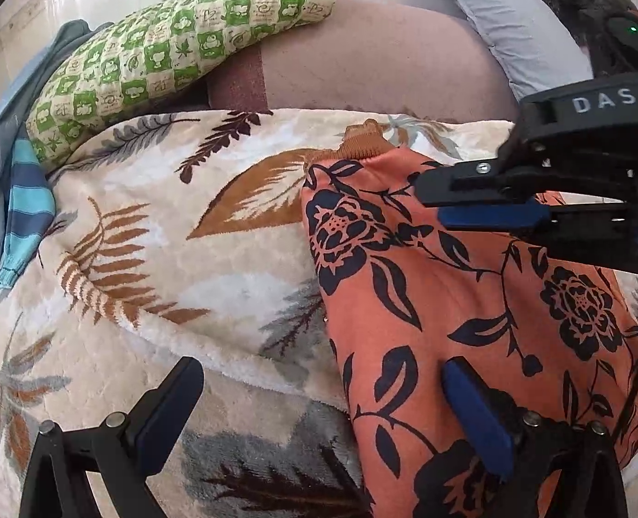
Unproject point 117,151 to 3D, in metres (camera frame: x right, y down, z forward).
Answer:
(-0.281, -0.157, 0.301)

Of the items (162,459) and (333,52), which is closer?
(162,459)

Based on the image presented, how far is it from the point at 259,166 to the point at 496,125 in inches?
13.99

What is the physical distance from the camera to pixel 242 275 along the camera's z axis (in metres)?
0.19

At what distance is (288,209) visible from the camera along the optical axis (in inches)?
9.16

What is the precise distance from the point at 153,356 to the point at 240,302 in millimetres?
68

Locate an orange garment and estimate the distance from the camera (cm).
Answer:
(482, 310), 11.5 cm

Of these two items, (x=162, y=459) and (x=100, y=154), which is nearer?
(x=162, y=459)

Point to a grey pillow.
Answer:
[497,16]

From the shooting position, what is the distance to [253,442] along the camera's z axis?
0.397ft

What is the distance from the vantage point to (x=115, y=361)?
0.14 metres

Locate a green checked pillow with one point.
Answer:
[174, 48]

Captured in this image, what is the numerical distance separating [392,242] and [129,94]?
39.7cm

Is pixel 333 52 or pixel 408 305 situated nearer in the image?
pixel 408 305

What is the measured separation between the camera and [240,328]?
0.16 metres

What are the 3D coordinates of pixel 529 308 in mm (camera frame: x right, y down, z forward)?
(111, 24, 117)

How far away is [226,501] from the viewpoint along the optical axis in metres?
0.10

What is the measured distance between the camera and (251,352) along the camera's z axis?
0.15m

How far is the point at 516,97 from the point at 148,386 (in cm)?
62.0

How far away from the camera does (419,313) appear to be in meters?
0.11

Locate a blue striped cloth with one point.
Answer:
(27, 201)

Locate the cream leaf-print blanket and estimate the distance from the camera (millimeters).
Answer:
[147,256], 199 millimeters
